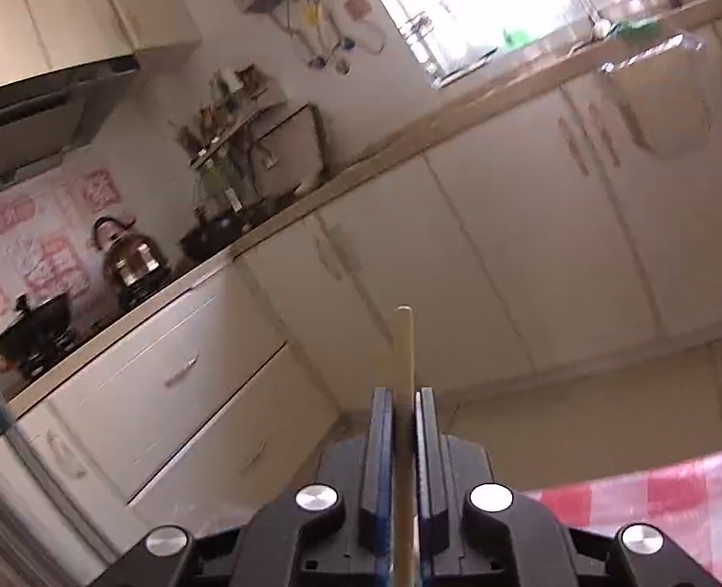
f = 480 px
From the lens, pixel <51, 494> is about 638 mm away.
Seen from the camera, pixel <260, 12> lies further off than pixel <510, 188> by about 557 mm.
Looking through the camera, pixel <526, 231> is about 1079 mm away.
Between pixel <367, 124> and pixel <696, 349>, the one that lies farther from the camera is pixel <367, 124>.
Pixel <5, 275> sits 1386 mm from the camera.
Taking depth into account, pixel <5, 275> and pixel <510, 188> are 1674 mm apart.
